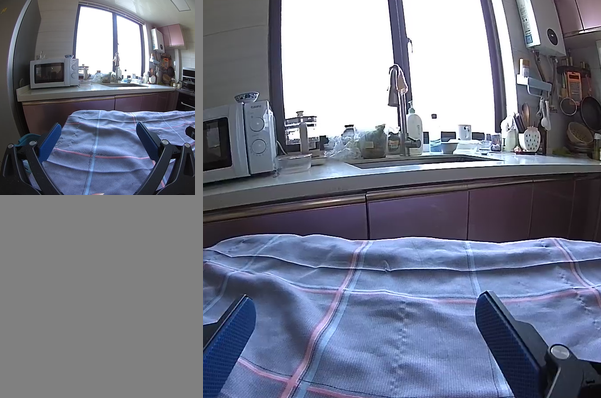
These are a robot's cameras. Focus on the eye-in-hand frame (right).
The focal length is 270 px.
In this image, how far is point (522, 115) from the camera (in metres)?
1.602

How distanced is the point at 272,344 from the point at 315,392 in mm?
80

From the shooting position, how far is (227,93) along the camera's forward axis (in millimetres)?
998

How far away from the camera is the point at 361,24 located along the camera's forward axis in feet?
4.254

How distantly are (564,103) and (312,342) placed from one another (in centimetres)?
219.6

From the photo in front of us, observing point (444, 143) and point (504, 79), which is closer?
point (444, 143)

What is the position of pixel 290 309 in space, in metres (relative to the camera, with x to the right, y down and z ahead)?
(-0.125, 0.126, 0.272)

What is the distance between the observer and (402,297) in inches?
11.96

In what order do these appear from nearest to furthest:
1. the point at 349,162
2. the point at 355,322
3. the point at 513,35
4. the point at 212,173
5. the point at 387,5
the point at 355,322 → the point at 212,173 → the point at 349,162 → the point at 387,5 → the point at 513,35

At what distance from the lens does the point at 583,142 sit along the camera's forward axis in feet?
5.440

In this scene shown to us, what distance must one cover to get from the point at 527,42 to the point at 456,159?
3.710 ft

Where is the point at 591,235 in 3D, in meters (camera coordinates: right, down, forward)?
(1.159, 0.186, 1.332)

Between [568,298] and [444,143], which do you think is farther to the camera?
[444,143]

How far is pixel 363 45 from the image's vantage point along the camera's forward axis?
1.326 meters

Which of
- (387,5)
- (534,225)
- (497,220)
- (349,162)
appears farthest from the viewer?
(387,5)

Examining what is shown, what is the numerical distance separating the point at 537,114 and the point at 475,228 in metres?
1.183

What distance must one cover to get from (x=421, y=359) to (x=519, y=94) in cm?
179.0

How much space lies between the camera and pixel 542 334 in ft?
0.753

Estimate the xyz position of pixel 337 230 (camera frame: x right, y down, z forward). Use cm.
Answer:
(-17.7, 8.6, 73.0)

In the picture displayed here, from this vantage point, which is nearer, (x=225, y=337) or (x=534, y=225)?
(x=225, y=337)

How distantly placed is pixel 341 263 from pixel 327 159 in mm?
879

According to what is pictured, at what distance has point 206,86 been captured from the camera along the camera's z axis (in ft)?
3.103

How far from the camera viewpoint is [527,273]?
13.77 inches
